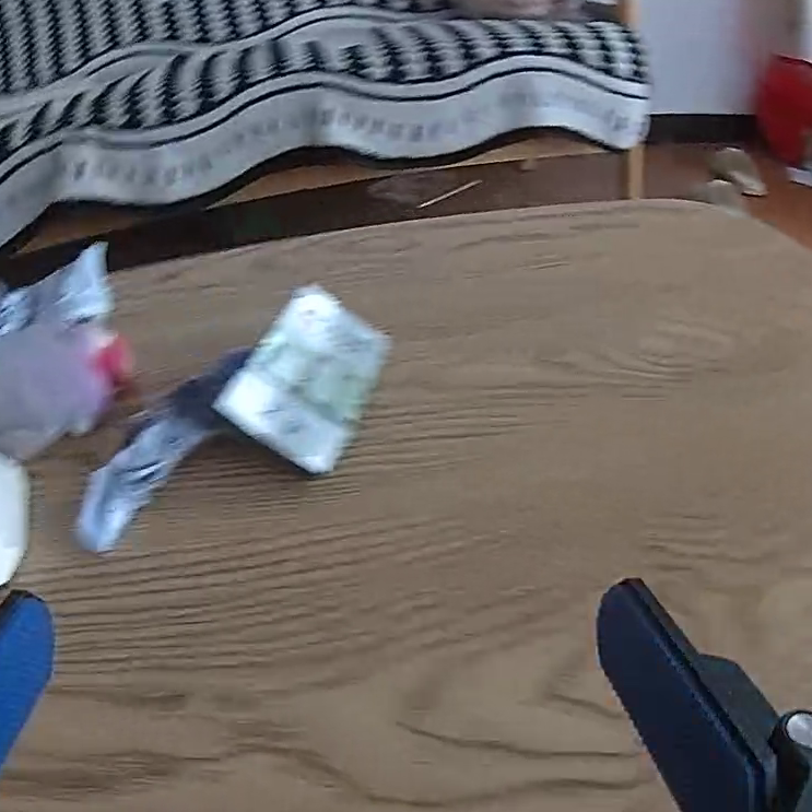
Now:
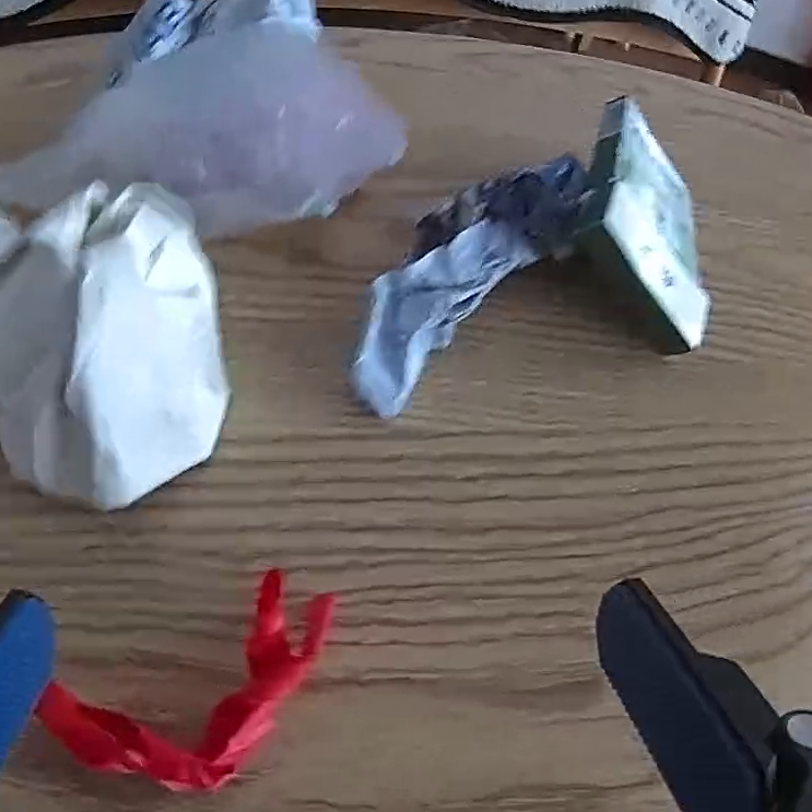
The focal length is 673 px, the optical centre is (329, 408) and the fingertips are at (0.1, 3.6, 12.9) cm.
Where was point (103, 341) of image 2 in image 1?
out of view
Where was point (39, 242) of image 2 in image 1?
out of view
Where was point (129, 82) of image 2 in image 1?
out of view
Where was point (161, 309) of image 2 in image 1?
out of view
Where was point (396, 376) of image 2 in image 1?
[101, 528]
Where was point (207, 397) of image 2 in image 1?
[4, 551]
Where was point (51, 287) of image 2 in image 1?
out of view
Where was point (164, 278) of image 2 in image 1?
out of view
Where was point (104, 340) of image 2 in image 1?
out of view
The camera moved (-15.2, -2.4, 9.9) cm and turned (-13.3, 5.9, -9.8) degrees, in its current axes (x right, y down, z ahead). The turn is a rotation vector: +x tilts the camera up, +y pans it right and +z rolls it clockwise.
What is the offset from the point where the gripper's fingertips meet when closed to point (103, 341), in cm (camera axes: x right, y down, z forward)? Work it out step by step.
Same point in image 1: out of view, so can't triangulate
Estimated depth ≈ 13.5 cm
Right of the camera ≈ -4.7 cm
Down from the camera ≈ -1.4 cm
Offset = (right, down, depth) − fingertips = (-4.7, -1.4, 13.5) − (0.1, 3.6, 12.9) = (-4.8, -5.0, 0.6) cm
Is that point where the fingertips would close? no
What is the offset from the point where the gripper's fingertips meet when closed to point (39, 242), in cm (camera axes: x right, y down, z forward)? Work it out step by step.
Same point in image 1: out of view, so can't triangulate
Estimated depth ≈ 13.7 cm
Right of the camera ≈ -6.5 cm
Down from the camera ≈ -3.7 cm
Offset = (right, down, depth) − fingertips = (-6.5, -3.7, 13.7) − (0.1, 3.6, 12.9) = (-6.6, -7.3, 0.8) cm
Is that point where the fingertips would close? no
